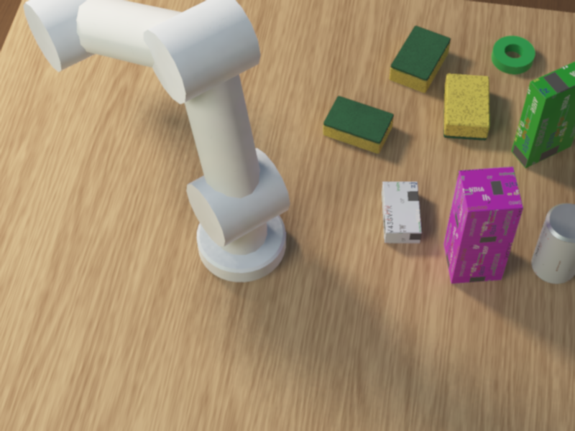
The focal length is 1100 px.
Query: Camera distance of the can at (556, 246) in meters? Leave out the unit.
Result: 1.53
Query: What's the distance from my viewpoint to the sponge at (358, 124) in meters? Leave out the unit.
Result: 1.74
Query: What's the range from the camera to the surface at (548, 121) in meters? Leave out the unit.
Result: 1.64
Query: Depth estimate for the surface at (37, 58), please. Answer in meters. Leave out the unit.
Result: 1.86
